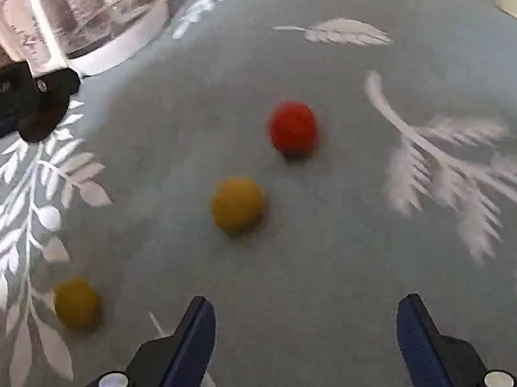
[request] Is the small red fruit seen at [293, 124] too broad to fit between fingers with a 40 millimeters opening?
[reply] Nope.
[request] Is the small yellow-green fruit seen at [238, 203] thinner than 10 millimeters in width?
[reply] Nope.
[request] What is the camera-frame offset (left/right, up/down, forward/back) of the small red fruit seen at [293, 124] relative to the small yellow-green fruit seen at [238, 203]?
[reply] 26 millimeters to the right, 42 millimeters up and 19 millimeters forward.
